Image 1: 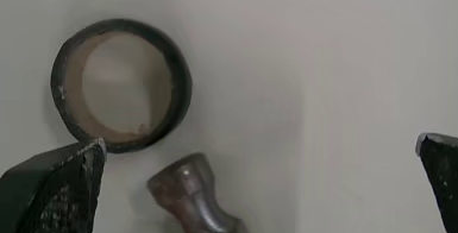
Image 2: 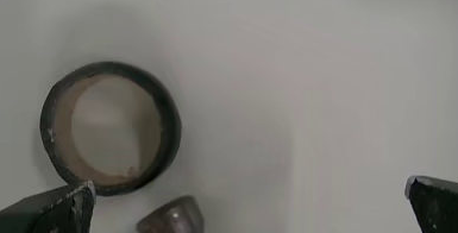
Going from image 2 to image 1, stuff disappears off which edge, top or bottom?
top

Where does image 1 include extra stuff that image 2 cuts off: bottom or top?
bottom

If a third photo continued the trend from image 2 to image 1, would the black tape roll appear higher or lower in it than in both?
higher

